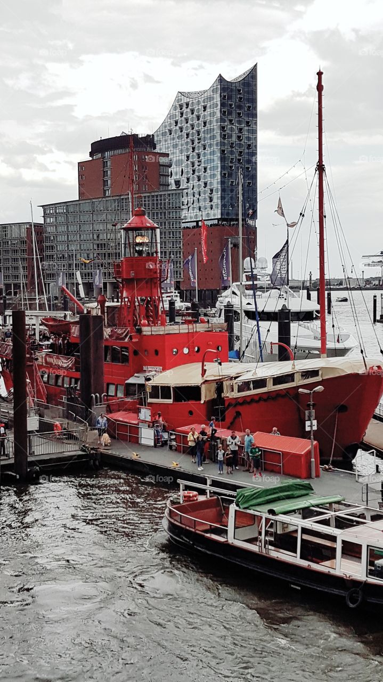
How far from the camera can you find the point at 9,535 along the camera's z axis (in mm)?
21891

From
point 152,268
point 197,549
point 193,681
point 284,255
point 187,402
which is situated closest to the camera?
point 193,681

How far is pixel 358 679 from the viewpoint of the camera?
47.1 feet

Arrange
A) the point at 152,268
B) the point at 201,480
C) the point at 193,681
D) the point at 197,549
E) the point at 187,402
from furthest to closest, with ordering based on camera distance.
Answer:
the point at 152,268, the point at 187,402, the point at 201,480, the point at 197,549, the point at 193,681

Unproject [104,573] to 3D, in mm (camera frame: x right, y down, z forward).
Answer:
(-2378, 6354, 19219)

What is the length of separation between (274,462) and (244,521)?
5355 millimetres

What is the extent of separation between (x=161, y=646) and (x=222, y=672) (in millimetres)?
1647

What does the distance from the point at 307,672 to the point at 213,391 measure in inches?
615

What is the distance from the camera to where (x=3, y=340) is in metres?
50.3

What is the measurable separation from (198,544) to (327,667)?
5720 millimetres

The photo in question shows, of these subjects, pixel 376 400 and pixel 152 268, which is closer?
pixel 376 400

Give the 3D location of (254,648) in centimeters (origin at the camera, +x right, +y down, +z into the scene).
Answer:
(138, 676, 1545)

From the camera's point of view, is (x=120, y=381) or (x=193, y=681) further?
(x=120, y=381)

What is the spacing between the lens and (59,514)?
23.8 metres

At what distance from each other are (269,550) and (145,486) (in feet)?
30.9

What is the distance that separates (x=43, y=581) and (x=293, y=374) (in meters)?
12.3

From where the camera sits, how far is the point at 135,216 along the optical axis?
1547 inches

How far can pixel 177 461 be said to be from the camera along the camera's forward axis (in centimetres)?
2747

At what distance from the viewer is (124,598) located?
17781 millimetres

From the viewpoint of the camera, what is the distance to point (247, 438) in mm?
24969

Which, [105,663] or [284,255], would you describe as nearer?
[105,663]

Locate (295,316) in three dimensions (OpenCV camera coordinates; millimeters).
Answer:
(11686, -2727, 78938)

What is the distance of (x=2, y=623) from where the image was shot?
16.6 metres
